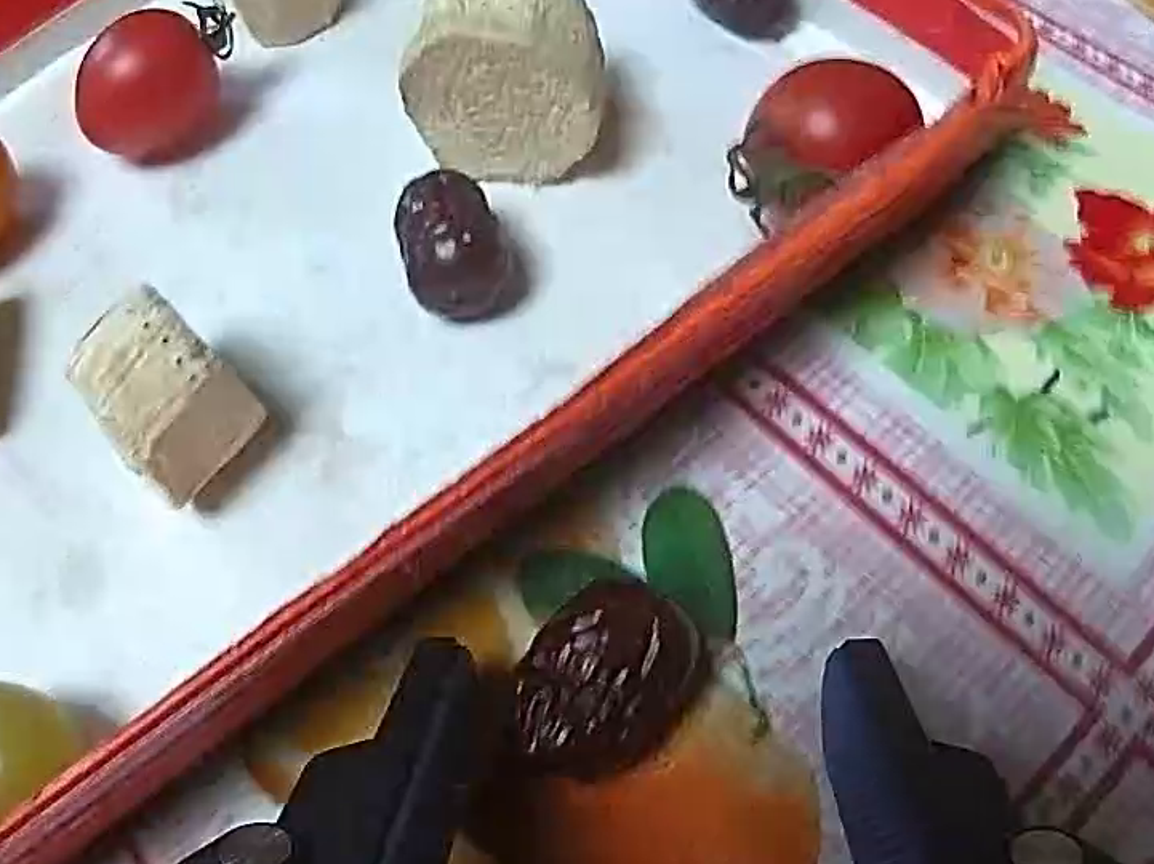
Which of the dark date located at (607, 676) or the red tomato located at (144, 77) would a ball rolled straight from the camera at constant speed hit first, if aimed at each in turn?
Answer:
The dark date
Someone says the dark date is farther from the camera than the red tomato located at (144, 77). Are they right?
Answer:
No
If an outpainting tool extended the scene outward past the dark date, away from the red tomato located at (144, 77), which border would grow, left or right?
Answer:
Right
Sweeping sideways from the photo's centre, which direction gets you to the edge without ever passing the tray located at (28, 560), right or left?
Answer:
Right
A horizontal scan of the image sees the dark date before the red tomato located at (144, 77). At which edge, right or left, does the scan finish?
Answer:
Left
Could the gripper sweep through the whole left half of the photo and hit the part of the tray located at (28, 560)?
Answer:
Yes
